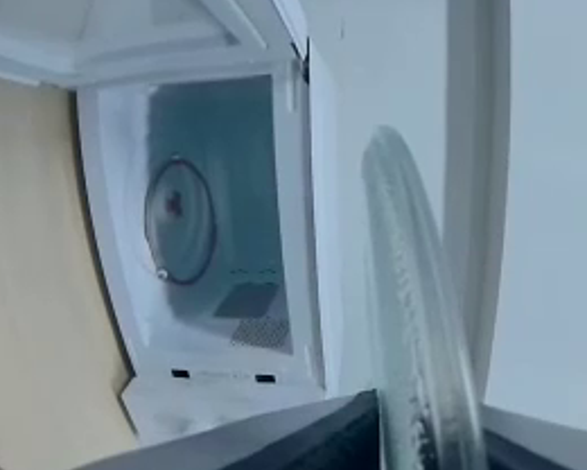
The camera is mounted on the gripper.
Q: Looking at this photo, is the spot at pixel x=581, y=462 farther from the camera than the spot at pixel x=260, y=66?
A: no
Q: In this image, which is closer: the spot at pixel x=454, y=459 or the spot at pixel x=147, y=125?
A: spot at pixel x=454, y=459
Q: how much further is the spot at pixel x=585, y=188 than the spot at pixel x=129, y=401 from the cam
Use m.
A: 0.410
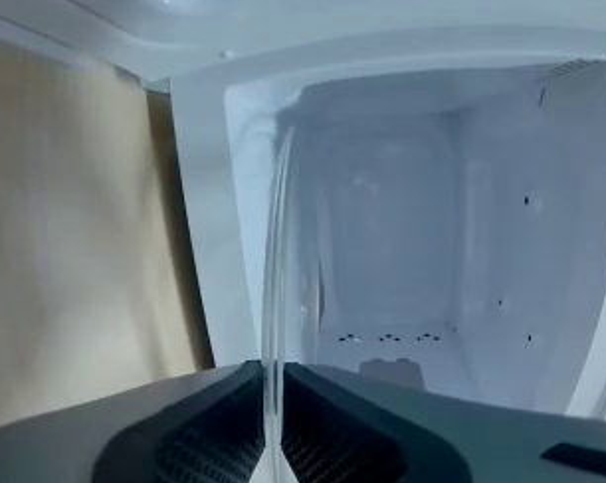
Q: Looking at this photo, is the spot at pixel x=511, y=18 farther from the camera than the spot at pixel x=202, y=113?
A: no
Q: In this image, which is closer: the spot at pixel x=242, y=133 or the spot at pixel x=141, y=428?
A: spot at pixel x=141, y=428
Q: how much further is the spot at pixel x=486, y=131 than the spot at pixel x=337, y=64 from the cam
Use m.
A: 0.162
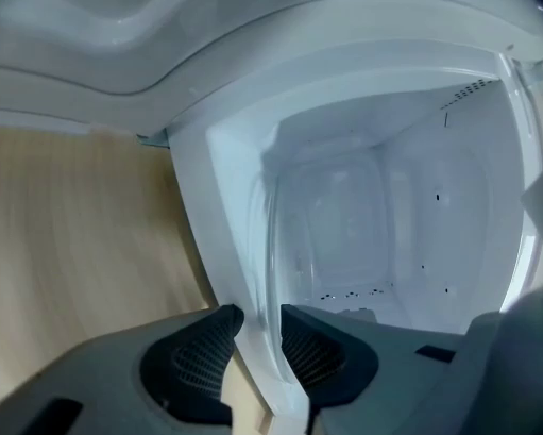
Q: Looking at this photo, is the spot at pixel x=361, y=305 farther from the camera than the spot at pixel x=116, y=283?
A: yes
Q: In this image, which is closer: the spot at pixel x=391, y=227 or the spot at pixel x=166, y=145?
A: spot at pixel x=166, y=145
